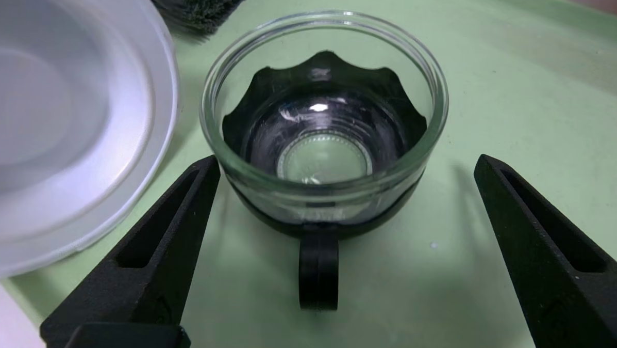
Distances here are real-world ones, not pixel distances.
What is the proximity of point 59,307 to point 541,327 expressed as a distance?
0.341 feet

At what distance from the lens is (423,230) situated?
13.2cm

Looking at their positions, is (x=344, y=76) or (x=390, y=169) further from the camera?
(x=344, y=76)

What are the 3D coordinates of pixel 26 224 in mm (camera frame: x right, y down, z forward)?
(-95, 17, 114)

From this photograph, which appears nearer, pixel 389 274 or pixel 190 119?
pixel 389 274

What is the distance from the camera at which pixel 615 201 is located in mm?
132

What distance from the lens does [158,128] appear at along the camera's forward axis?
13.8 centimetres

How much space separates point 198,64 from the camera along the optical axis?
18.9cm

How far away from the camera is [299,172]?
14.6cm

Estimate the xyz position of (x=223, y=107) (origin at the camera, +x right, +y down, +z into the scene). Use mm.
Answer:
(-29, -23, 114)

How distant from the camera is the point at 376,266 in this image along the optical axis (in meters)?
0.126

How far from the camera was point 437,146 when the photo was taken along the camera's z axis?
0.496ft

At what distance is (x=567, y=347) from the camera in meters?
0.068

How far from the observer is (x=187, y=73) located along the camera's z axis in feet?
0.608

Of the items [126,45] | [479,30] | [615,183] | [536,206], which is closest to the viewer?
[536,206]

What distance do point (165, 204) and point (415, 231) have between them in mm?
92

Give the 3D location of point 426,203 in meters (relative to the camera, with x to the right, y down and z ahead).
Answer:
(0.049, 0.012, 0.137)

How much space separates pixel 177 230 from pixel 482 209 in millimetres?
116

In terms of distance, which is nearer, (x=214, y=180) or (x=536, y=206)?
(x=536, y=206)

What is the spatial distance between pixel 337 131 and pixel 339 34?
0.042 m

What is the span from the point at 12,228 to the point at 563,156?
0.214m

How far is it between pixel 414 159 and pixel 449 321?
63 mm

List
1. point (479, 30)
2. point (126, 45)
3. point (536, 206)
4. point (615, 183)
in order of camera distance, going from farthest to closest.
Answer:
1. point (479, 30)
2. point (615, 183)
3. point (126, 45)
4. point (536, 206)
